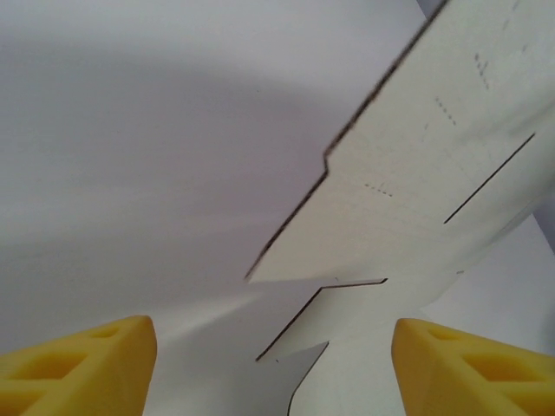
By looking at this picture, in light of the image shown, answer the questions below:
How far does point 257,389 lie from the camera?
171 millimetres

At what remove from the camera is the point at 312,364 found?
19.9 centimetres

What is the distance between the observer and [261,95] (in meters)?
0.264

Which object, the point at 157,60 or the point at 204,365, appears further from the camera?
the point at 157,60

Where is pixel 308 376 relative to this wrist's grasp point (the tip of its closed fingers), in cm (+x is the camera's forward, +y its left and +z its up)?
(10.0, -1.7, -6.2)

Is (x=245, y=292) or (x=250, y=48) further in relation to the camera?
(x=250, y=48)

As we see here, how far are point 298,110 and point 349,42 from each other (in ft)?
0.605

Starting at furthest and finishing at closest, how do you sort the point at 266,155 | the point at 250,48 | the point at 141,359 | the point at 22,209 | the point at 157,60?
the point at 250,48, the point at 266,155, the point at 157,60, the point at 22,209, the point at 141,359

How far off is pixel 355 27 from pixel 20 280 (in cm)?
45.9

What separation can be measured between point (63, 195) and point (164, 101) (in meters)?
0.084

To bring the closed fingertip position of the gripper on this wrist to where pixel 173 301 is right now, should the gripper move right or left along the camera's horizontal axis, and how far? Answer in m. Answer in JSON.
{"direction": "left", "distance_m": 0.050}

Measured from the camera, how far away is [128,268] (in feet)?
0.509

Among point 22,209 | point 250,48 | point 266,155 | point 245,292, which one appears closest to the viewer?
point 22,209

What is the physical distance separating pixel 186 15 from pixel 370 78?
9.60 inches

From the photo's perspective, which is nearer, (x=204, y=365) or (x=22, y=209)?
(x=22, y=209)

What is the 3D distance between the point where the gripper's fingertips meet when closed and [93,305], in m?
0.091

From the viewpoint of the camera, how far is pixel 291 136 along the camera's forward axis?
0.880ft

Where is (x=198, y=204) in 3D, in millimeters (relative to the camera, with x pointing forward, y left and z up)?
(191, 43, 2)

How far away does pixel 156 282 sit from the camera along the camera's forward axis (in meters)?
0.161

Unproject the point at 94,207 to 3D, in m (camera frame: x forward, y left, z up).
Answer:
(0.156, 0.083, 0.000)

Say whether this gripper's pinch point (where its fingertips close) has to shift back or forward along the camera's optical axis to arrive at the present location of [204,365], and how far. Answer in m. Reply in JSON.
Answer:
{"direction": "forward", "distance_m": 0.067}

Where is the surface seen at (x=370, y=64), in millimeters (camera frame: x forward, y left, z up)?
(426, -121, 181)

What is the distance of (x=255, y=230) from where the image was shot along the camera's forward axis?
0.210 meters

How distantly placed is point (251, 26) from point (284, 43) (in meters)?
0.039

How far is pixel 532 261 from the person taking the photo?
0.532 metres

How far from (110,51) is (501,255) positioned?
19.97 inches

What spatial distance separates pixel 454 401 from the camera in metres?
0.065
